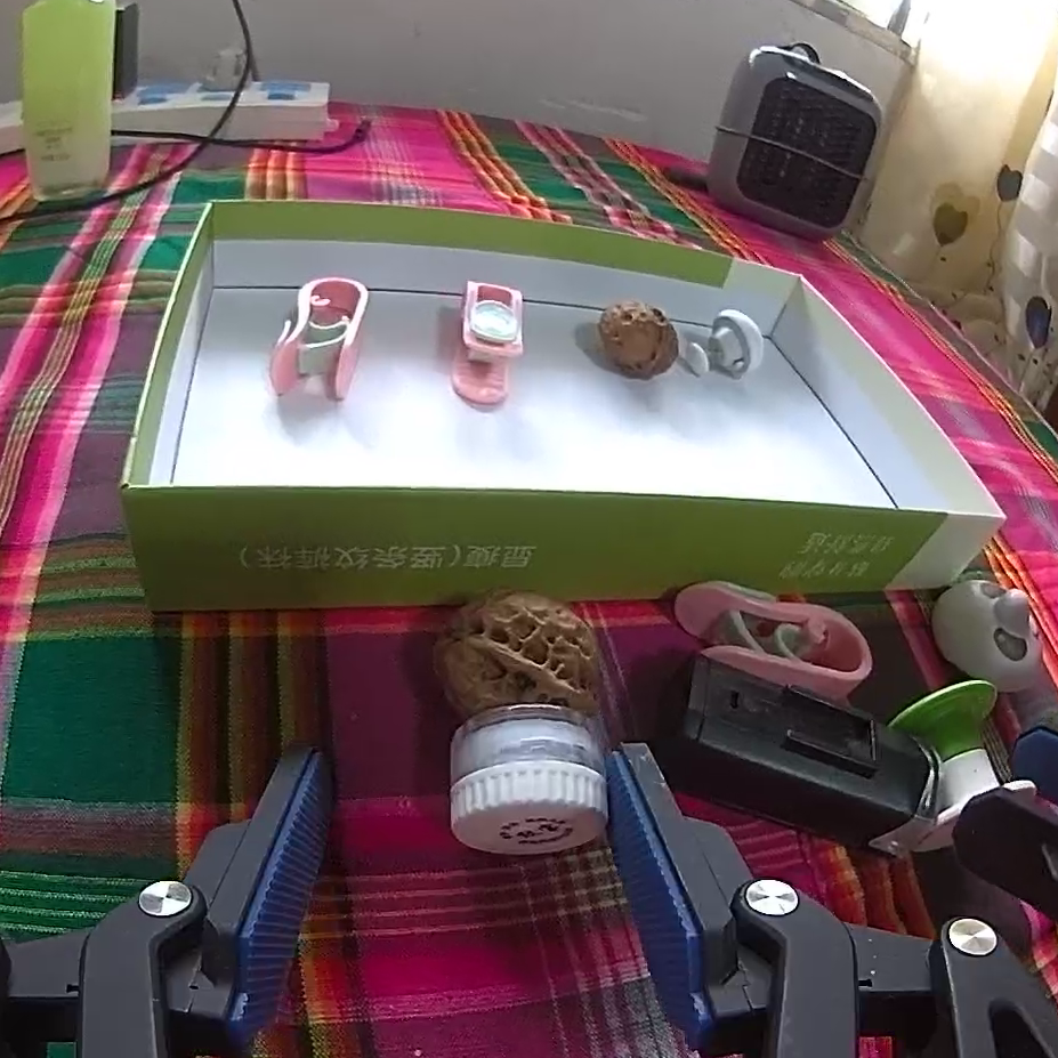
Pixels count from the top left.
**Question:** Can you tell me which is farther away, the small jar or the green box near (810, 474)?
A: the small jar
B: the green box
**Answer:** B

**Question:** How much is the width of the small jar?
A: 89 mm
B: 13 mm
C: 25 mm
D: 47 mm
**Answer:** C

